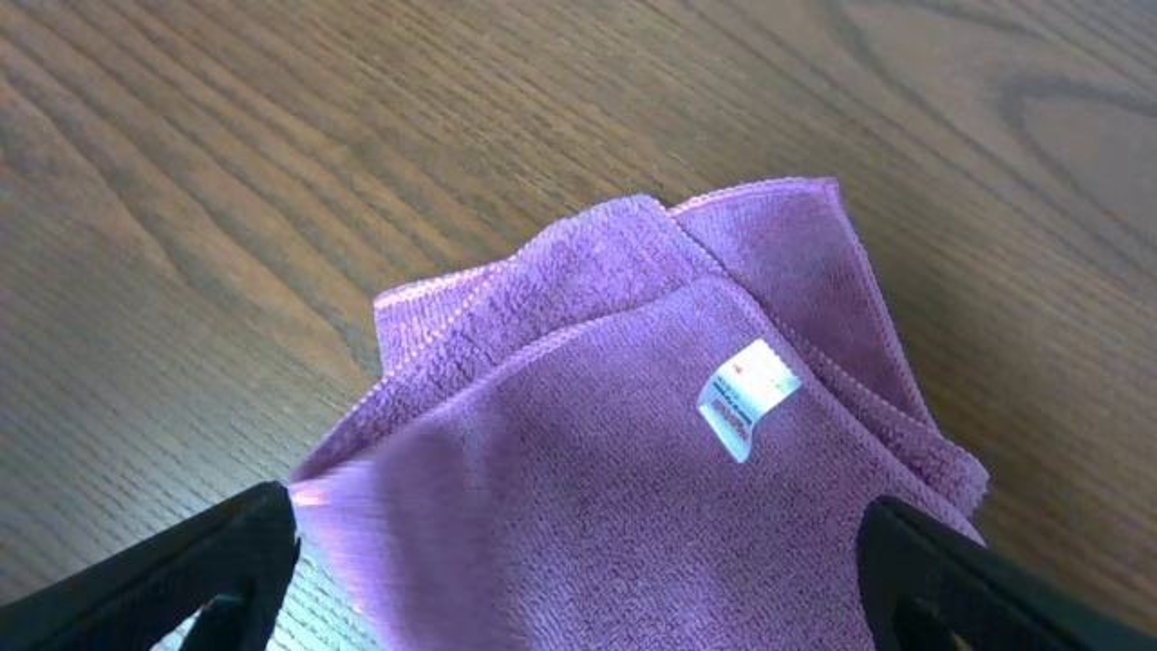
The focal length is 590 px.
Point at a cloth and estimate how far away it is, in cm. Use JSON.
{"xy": [483, 443], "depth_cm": 17.4}
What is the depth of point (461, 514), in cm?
16.9
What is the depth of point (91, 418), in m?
0.17
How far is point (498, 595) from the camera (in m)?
0.17
